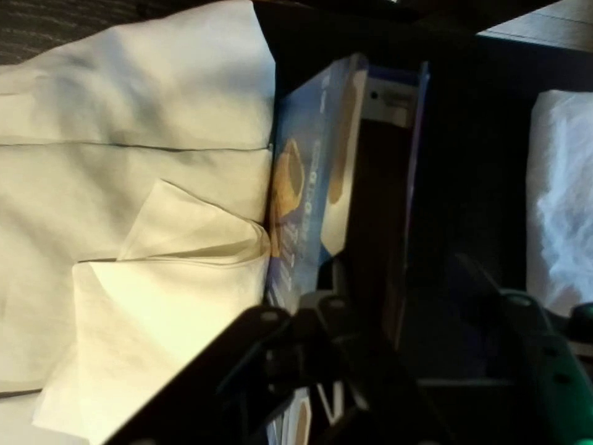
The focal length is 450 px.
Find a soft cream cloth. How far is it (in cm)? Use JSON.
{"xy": [161, 298], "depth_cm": 27.5}
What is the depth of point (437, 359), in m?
0.39
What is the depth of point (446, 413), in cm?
8.8
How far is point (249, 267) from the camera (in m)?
0.28
